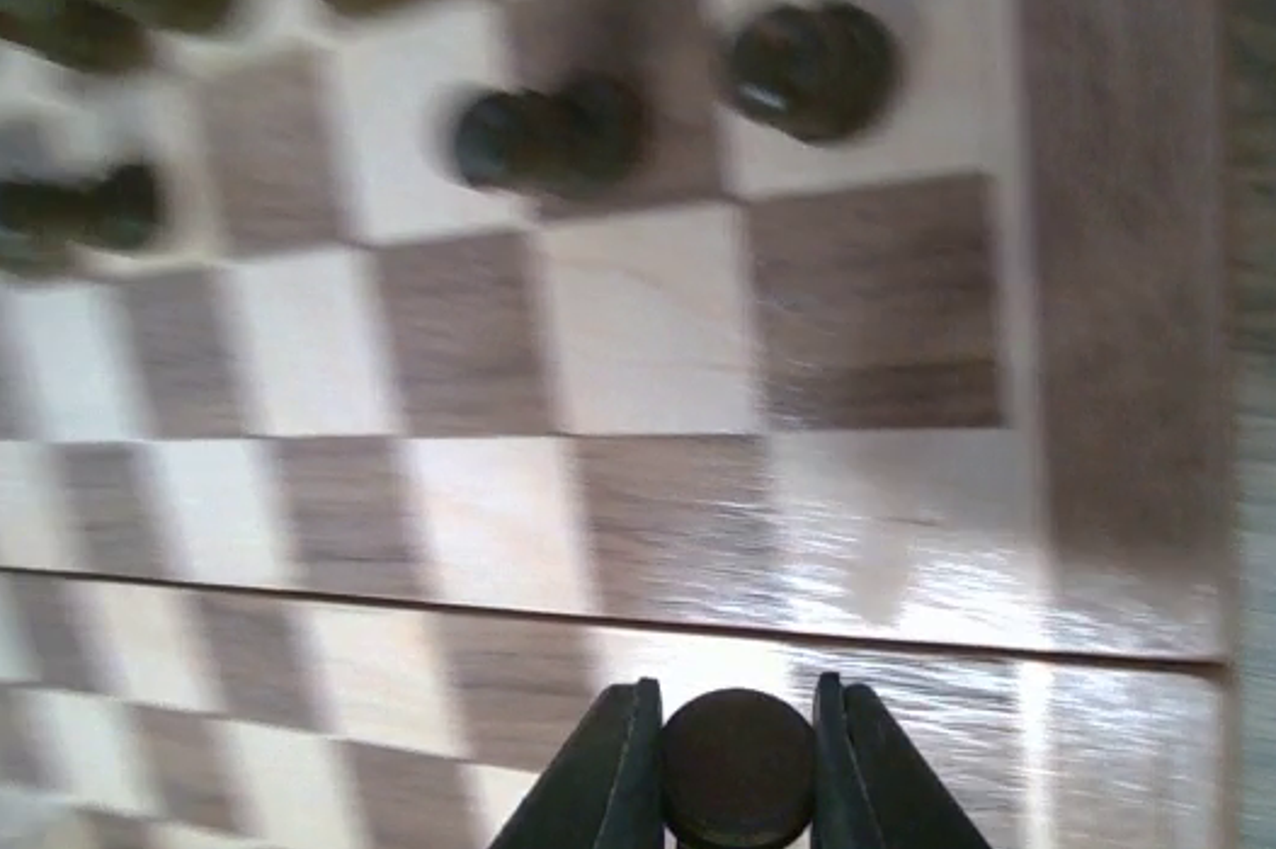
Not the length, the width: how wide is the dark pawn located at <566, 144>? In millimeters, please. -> Looks like 11 mm.
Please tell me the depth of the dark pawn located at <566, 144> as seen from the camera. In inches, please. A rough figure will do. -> It's 4 in away.
